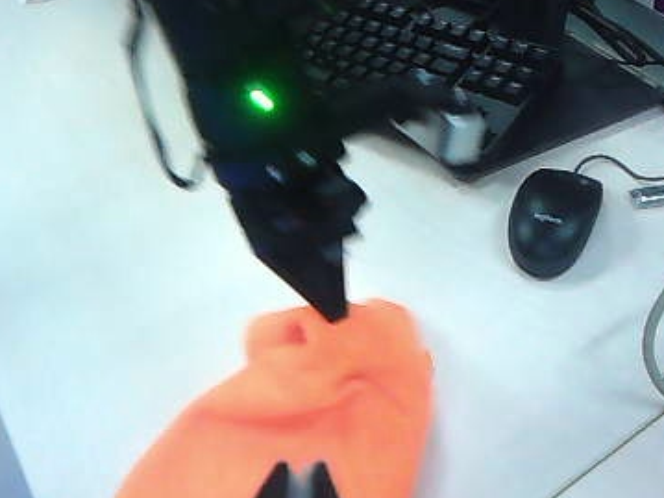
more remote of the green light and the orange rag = the orange rag
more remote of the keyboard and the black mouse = the keyboard
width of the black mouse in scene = 59 millimeters
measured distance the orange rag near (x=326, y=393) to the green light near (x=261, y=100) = 232 millimeters
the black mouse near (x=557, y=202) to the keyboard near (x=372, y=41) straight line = 245 millimeters
